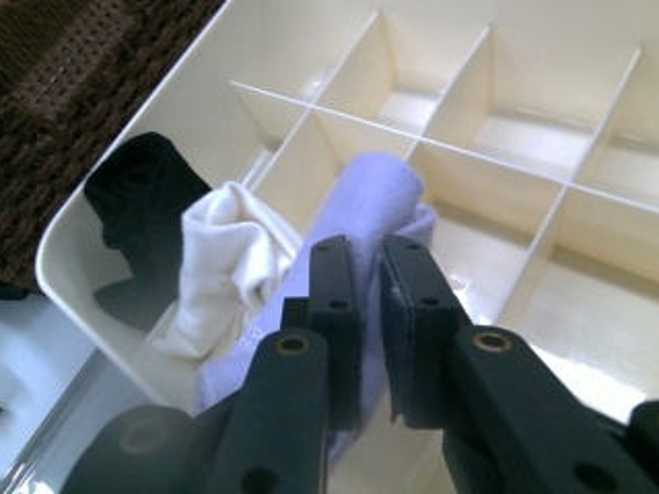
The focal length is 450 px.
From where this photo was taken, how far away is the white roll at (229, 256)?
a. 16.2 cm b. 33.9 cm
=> a. 16.2 cm
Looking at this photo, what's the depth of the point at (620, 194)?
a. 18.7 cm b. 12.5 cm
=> a. 18.7 cm
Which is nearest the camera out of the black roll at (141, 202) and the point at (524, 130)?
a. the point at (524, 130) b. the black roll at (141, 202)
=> b. the black roll at (141, 202)
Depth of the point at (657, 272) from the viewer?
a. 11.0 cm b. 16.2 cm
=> b. 16.2 cm
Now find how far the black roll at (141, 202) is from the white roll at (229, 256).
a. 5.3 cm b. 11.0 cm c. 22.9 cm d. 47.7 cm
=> a. 5.3 cm
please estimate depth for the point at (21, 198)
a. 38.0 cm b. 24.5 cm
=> b. 24.5 cm
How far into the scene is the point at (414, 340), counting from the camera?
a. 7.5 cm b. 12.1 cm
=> a. 7.5 cm
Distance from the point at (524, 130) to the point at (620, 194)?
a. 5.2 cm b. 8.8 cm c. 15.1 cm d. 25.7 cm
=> a. 5.2 cm
